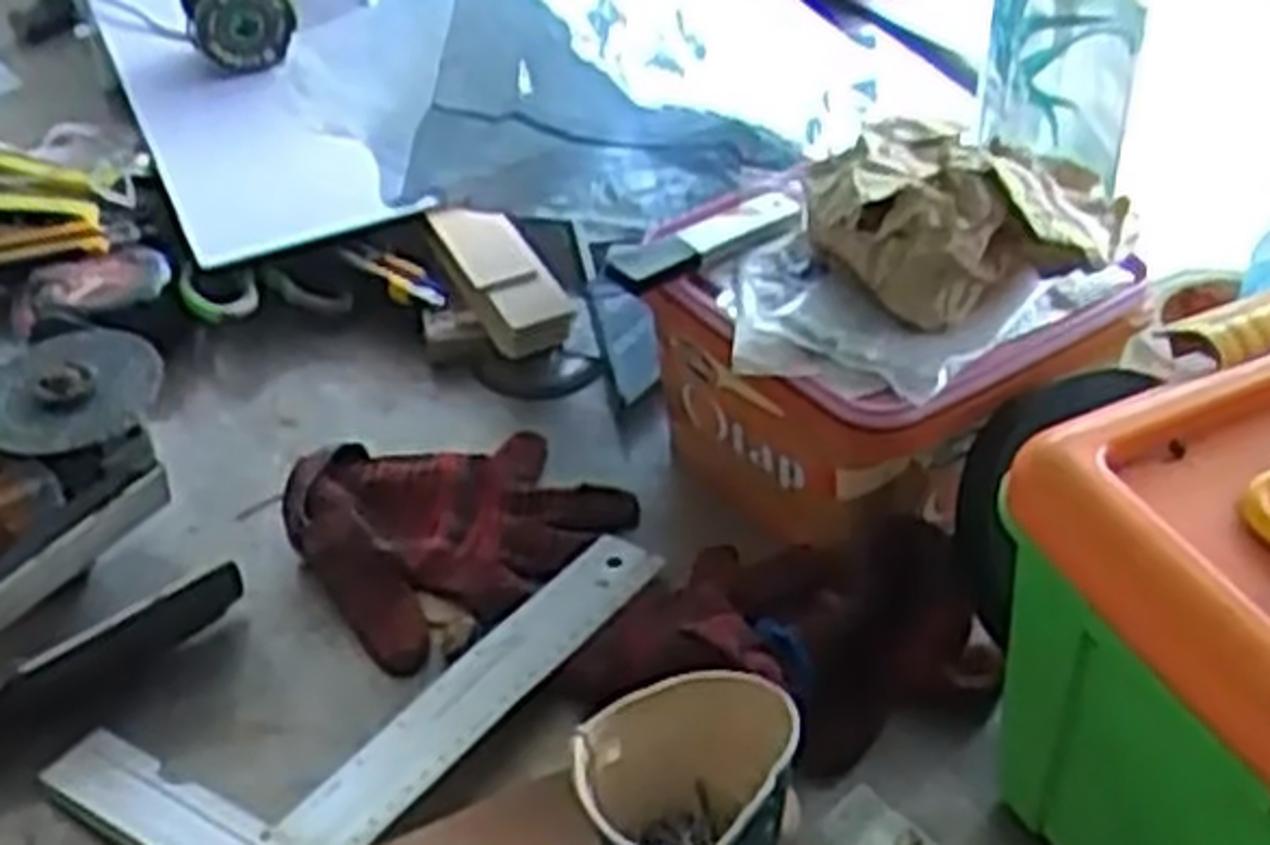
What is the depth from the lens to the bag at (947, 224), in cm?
68.7
